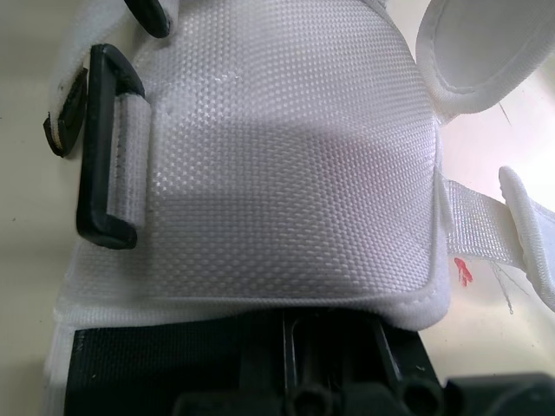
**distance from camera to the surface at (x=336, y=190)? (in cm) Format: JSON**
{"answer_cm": 6.7}

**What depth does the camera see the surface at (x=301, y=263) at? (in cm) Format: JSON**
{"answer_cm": 6.1}

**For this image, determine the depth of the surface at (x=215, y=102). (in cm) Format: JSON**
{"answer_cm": 7.0}

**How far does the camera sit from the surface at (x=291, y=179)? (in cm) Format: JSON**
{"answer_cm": 6.5}

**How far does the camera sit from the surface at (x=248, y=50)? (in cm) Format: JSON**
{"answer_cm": 7.3}

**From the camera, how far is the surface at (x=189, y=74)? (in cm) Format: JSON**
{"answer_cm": 7.2}

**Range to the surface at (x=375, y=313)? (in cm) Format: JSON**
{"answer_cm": 6.4}

